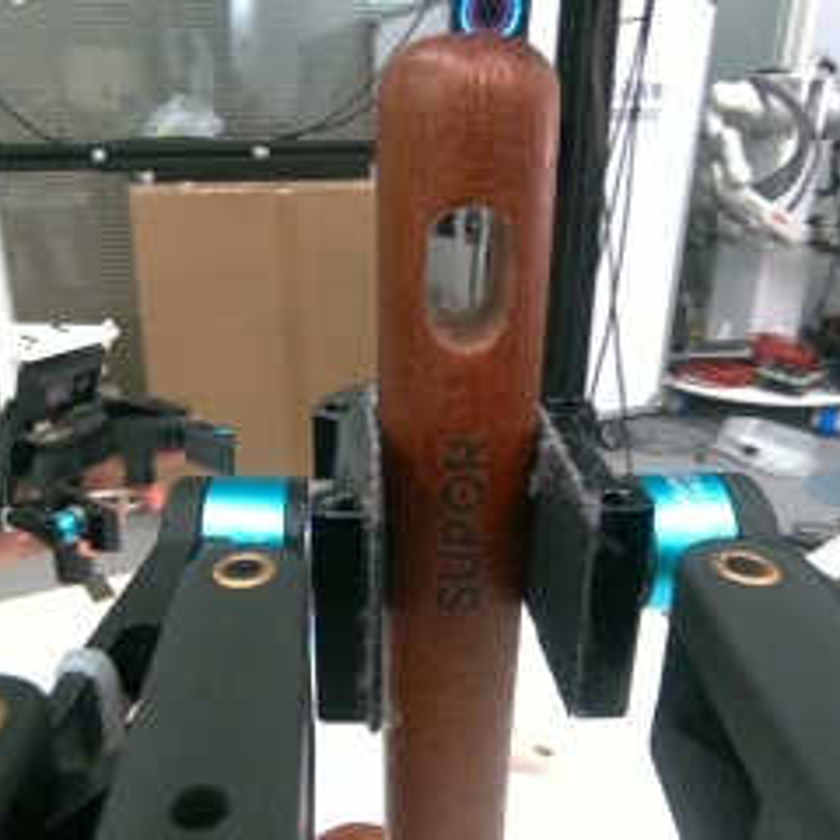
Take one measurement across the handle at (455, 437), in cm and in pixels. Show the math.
Actual size: about 1.8 cm
Edge pixels: (383, 437), (533, 437)
Apparent size = 533 - 383 = 150 px
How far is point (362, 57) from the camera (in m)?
2.769
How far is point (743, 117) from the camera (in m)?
2.569
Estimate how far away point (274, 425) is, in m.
2.030
